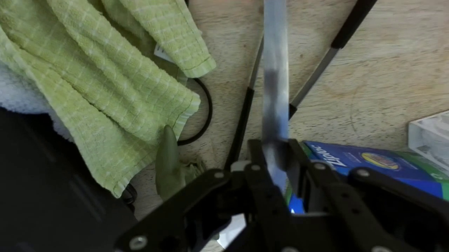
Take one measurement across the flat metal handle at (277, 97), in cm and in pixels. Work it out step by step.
Real size ≈ 1.6 cm
Edges: (263, 97), (288, 97)
Apparent size = 288 − 263 = 25 px
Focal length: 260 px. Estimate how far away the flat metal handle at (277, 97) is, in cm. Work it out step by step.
Depth = focal length × real size ÷ apparent size = 260 × 1.6 ÷ 25 = 16.6 cm
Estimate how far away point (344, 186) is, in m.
0.103
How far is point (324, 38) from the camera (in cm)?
28.3
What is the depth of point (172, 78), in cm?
24.5
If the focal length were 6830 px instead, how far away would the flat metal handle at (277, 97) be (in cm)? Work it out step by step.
Depth = focal length × real size ÷ apparent size = 6830 × 1.6 ÷ 25 = 437.1 cm
